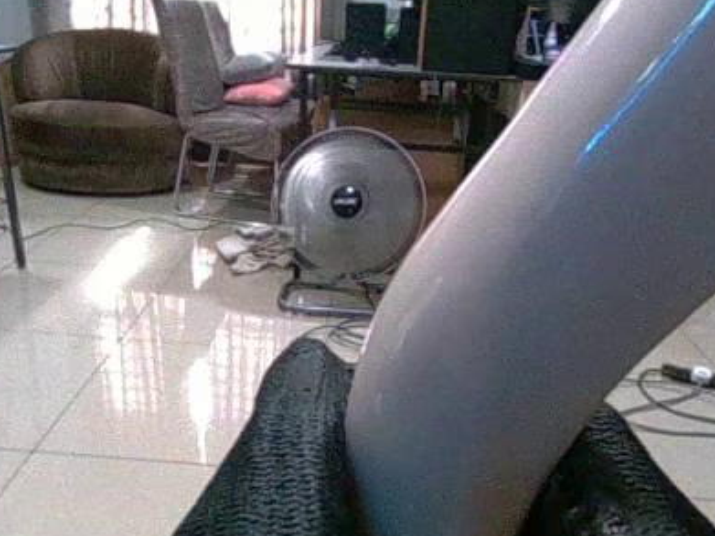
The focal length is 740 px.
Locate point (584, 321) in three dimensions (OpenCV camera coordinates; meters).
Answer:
(0.019, 0.005, 0.061)

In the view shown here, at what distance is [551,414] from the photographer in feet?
0.210

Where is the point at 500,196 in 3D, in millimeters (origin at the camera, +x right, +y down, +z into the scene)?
(13, -6, 66)

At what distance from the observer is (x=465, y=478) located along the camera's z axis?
6.5 centimetres

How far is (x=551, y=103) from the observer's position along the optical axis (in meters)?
0.067

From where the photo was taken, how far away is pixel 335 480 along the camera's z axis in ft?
0.228

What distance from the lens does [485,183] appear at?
69 millimetres

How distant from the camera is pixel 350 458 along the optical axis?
73 millimetres

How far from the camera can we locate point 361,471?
0.071m

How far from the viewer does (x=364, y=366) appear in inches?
2.91

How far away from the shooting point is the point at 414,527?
68 mm

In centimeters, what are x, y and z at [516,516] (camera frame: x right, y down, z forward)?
(1.5, 2.4, 6.8)
